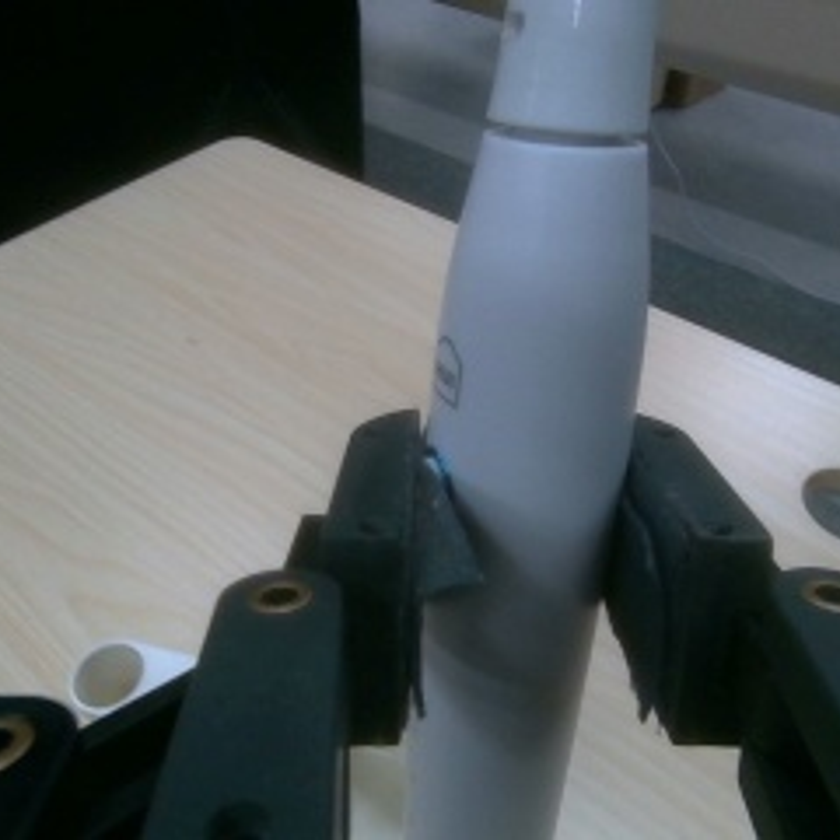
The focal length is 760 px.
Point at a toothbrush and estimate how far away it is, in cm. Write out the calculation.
Position in the image: (540, 390)
Edge pixels: (428, 408), (630, 431)
Span in pixels = sqrt((630 - 428)^2 + (431 - 408)^2) = 203 px
Physical span ≈ 2.4 cm
Depth = focal length * physical span / span in pixels = 760 * 2.4 / 203 = 9.0 cm
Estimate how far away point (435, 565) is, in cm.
8.4
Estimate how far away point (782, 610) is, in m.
0.07
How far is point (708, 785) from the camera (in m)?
0.29
